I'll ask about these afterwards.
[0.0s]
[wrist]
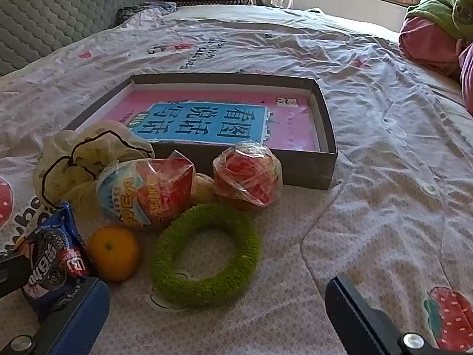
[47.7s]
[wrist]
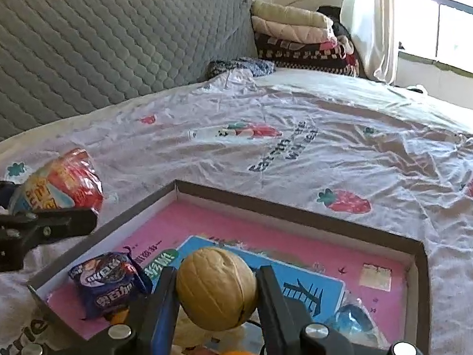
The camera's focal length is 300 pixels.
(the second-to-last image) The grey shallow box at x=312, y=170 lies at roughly 0.258m from the camera.
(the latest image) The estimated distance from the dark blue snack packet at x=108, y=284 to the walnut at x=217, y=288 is 0.156m.
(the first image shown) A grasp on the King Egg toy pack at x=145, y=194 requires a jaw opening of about 0.050m.
